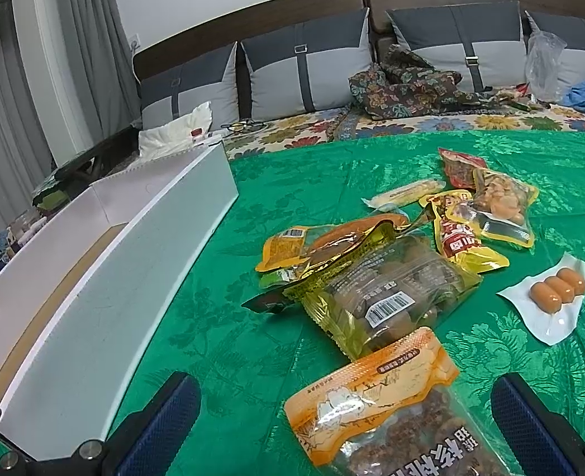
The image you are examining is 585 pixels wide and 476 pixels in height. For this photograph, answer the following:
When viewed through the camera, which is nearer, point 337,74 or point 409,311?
point 409,311

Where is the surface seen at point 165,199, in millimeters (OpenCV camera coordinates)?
(-149, -47, 385)

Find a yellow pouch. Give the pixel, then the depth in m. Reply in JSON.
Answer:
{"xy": [306, 249], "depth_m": 0.370}

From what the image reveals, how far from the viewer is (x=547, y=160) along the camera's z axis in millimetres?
437

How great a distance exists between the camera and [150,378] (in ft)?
0.92

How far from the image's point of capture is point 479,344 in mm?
216

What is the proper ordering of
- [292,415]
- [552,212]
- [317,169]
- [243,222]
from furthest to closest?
1. [317,169]
2. [243,222]
3. [552,212]
4. [292,415]

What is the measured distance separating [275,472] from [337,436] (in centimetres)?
5.7

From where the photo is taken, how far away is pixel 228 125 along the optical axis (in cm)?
145.0

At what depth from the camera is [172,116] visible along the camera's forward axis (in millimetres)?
1498

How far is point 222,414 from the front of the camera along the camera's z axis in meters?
0.23

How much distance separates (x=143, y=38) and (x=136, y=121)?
0.50 metres

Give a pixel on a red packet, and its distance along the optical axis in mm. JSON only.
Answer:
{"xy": [460, 165], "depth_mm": 448}

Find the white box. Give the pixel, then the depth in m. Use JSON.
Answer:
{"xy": [138, 283], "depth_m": 0.323}

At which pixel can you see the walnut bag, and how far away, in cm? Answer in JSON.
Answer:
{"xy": [395, 451], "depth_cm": 14.4}

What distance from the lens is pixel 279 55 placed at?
133.1 cm

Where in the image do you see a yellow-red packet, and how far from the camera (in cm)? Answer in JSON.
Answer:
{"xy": [462, 232], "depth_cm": 29.8}

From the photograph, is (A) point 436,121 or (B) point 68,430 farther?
(A) point 436,121

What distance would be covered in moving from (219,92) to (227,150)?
47.2cm

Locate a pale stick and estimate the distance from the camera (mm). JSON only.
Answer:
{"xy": [409, 193], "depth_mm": 405}

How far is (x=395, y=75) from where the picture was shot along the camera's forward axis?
121.5cm

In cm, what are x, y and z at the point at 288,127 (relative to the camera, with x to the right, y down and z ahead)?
(-2.5, -41.5, 125.5)

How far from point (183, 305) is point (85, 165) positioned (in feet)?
5.08
